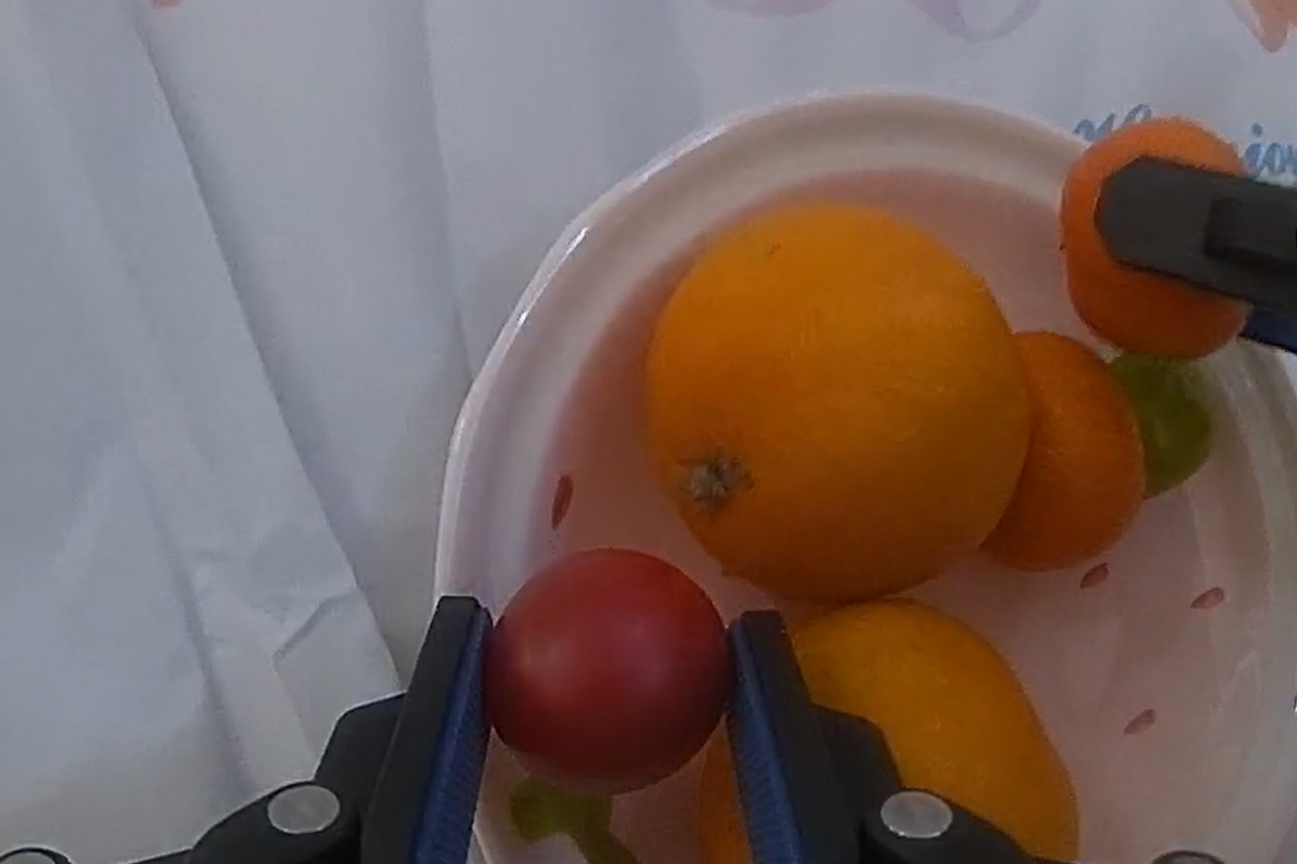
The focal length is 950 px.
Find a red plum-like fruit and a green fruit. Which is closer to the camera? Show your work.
Red plum-like fruit: pixel (608, 687), depth ≈ 10.3 cm
Green fruit: pixel (1175, 418), depth ≈ 16.9 cm
Comparison: 10.3 < 16.9
Closer to the camera: red plum-like fruit
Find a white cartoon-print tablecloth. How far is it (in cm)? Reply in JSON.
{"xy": [65, 181], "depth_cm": 13.8}
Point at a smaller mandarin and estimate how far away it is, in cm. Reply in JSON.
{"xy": [1068, 449], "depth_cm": 14.8}
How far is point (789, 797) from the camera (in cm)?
7.9
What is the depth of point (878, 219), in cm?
13.6
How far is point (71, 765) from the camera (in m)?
0.119
